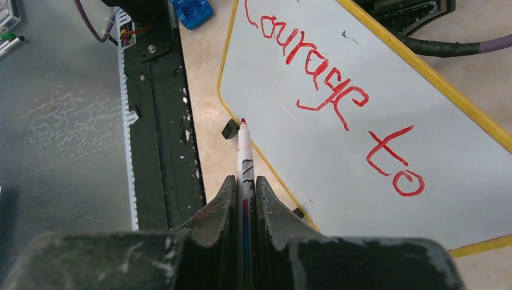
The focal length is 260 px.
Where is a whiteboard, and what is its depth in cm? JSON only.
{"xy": [422, 185], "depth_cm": 18.4}
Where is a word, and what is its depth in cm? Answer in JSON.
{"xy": [340, 90], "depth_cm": 21.4}
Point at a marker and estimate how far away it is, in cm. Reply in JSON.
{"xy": [242, 163], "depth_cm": 14.8}
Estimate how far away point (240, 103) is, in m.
0.33
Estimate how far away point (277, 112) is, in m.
0.28
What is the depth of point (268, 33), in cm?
25.8
